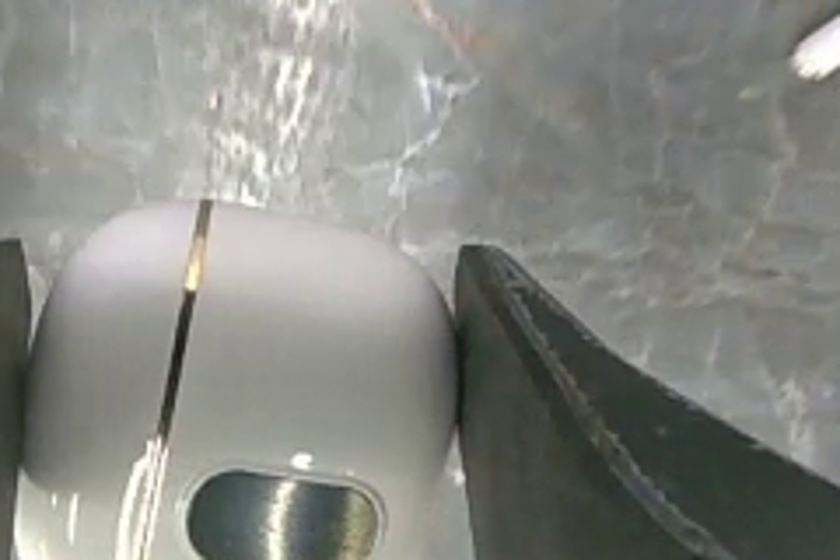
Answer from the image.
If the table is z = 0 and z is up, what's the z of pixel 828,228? approximately 0 millimeters
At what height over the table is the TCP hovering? approximately 90 millimeters
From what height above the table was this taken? approximately 227 millimeters
